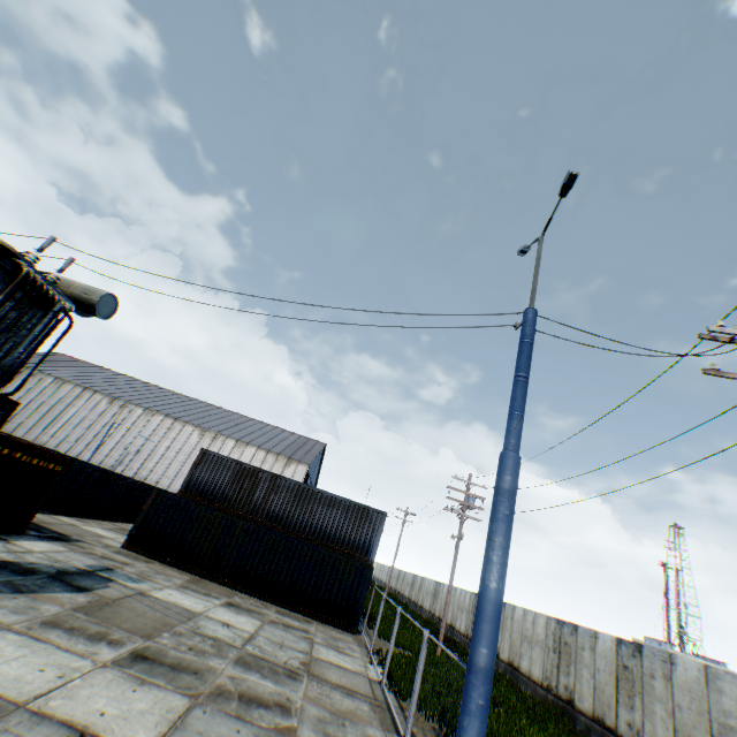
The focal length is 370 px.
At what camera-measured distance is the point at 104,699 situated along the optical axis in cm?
591

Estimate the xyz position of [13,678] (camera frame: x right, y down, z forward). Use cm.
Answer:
(-543, 474, 563)

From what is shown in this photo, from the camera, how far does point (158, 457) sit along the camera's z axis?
4534cm

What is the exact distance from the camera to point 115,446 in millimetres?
45375

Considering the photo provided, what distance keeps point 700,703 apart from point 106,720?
48.6 feet

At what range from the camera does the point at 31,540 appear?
1370cm

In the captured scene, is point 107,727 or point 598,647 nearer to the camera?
point 107,727

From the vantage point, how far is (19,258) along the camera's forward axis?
806 cm

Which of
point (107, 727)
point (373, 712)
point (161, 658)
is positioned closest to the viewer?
point (107, 727)

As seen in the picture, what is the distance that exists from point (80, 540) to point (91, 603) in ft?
29.6

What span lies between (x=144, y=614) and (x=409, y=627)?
855 inches

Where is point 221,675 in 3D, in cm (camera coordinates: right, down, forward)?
(-329, 688, 826)

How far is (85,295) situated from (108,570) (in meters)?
10.1

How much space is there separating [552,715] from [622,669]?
356 cm

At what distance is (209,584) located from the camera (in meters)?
17.1

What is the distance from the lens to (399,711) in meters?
9.91

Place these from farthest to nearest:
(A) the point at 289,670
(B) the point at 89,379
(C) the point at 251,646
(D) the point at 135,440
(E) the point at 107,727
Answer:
1. (B) the point at 89,379
2. (D) the point at 135,440
3. (C) the point at 251,646
4. (A) the point at 289,670
5. (E) the point at 107,727

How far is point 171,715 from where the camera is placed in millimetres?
6121

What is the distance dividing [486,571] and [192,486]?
21.7 meters

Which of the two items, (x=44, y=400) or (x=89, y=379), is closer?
(x=44, y=400)

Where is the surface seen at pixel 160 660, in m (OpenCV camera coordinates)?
(-4.47, 6.28, 7.93)

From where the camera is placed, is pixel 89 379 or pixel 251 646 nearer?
pixel 251 646

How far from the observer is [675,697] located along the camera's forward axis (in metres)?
11.2
